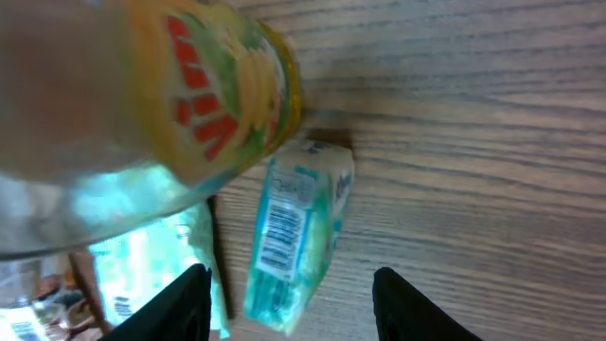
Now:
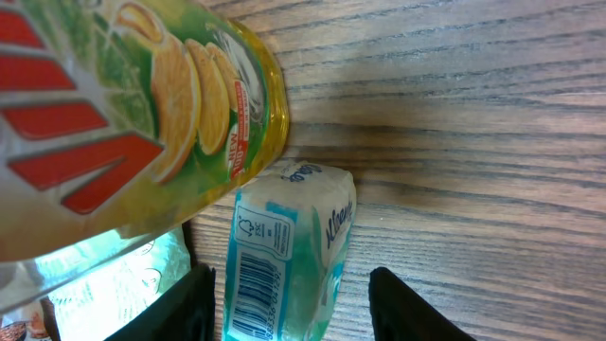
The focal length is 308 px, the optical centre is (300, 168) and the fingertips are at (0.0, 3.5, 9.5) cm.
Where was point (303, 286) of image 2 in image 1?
[318, 229]
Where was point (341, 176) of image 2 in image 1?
[344, 152]
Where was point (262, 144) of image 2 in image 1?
[284, 125]
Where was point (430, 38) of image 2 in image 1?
[417, 46]
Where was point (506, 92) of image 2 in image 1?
[472, 91]
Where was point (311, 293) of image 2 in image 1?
[323, 235]
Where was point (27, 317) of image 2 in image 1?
[61, 271]
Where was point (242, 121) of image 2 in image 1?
[275, 107]
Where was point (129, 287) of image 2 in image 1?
[162, 241]
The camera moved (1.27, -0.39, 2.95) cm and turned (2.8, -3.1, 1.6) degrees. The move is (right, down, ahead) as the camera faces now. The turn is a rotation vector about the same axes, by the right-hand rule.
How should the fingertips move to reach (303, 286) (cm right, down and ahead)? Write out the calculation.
Match in image 1: (318, 229)
Lens distortion: small
With the camera's turn undone = (318, 229) rotated by (-2.8, 3.1, -1.6) degrees = (337, 244)
Parallax in y = 244 − 286 = -42 px
Pixels from centre = 244 − 168 = 76 px
Depth = (focal length × move down − pixels from centre × move ahead) / parallax = (308 × (-0.39) − 76 × 2.95) / (-42) = (-120.12 − 224.2) / (-42) = -344.32 / (-42) = 8.2 cm
Right of the camera = (x − centre x) × depth / focal length = (303 − 300) × 8.2 / 308 = 0.1 cm
Down from the camera = (y − centre y) × depth / focal length = (286 − 168) × 8.2 / 308 = 3.1 cm
Offset = (right, down, depth) − fingertips = (0.1, 3.1, 8.2) − (0.0, 3.5, 9.5) = (0.1, -0.4, -1.3) cm
Would closing now pinch that exact spot? yes
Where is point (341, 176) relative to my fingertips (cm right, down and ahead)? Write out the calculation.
Match in image 1: (344, 152)
Lens distortion: small
With the camera's turn undone = (344, 152) rotated by (-2.8, 3.1, -1.6) degrees = (361, 166)
Parallax in x = 361 − 341 = 20 px
Pixels from centre = 361 − 300 = 61 px
Depth = (focal length × move right − pixels from centre × move ahead) / parallax = (308 × 1.27 − 61 × 2.95) / 20 = (391.16 − 179.95) / 20 = 211.21 / 20 = 10.6 cm
Right of the camera = (x − centre x) × depth / focal length = (341 − 300) × 10.6 / 308 = 1.4 cm
Down from the camera = (y − centre y) × depth / focal length = (176 − 168) × 10.6 / 308 = 0.3 cm
Offset = (right, down, depth) − fingertips = (1.4, 0.3, 10.6) − (0.0, 3.5, 9.5) = (1.4, -3.2, 1.1) cm
Would closing now pinch that exact spot? no
